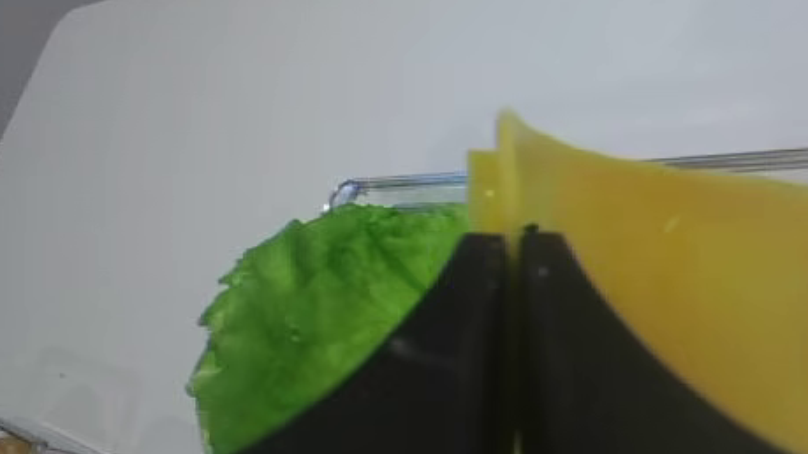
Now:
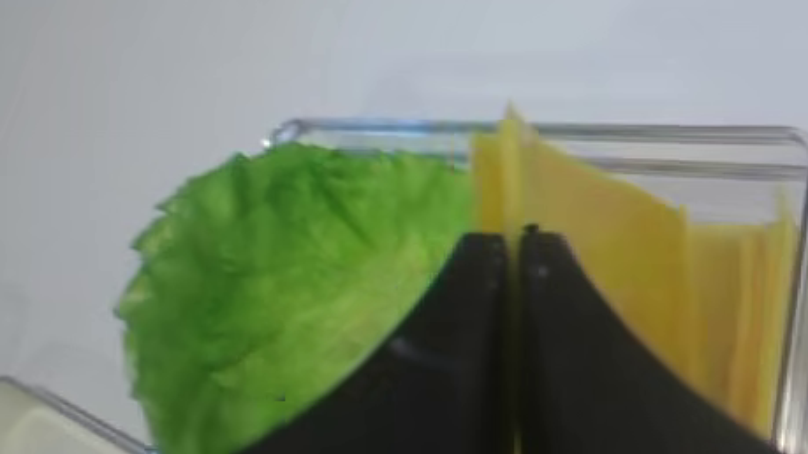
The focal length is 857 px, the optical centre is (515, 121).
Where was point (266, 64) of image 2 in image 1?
[333, 122]
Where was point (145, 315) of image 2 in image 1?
[214, 391]
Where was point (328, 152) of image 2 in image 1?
[384, 211]
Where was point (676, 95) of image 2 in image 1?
[733, 115]
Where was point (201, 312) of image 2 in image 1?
[270, 383]
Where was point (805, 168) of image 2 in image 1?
out of view
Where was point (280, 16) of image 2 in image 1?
[343, 74]
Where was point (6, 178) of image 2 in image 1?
[109, 256]
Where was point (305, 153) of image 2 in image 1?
[361, 214]
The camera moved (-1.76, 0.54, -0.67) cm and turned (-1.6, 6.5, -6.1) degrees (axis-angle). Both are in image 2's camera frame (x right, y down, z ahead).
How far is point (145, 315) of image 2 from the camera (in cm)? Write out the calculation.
In image 1: (214, 391)
Lens distortion: small
Corrected for the turn = (214, 391) rotated by (1.6, -6.5, 6.1) degrees = (75, 338)
Parallax in x = 75 - 145 = -70 px
Pixels from centre = 75 - 515 = -440 px
Depth = (focal length × move right - pixels from centre × move ahead) / parallax = (857 × (-1.76) - (-440) × (-0.67)) / (-70) = (-1508.32 - 294.8) / (-70) = -1803.12 / (-70) = 25.8 cm
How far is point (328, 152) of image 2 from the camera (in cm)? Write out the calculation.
In image 1: (384, 211)
Lens distortion: small
Corrected for the turn = (384, 211) rotated by (1.6, -6.5, 6.1) degrees = (275, 169)
Parallax in x = 275 - 328 = -53 px
Pixels from centre = 275 - 515 = -240 px
Depth = (focal length × move right - pixels from centre × move ahead) / parallax = (857 × (-1.76) - (-240) × (-0.67)) / (-53) = (-1508.32 - 160.8) / (-53) = -1669.12 / (-53) = 31.5 cm
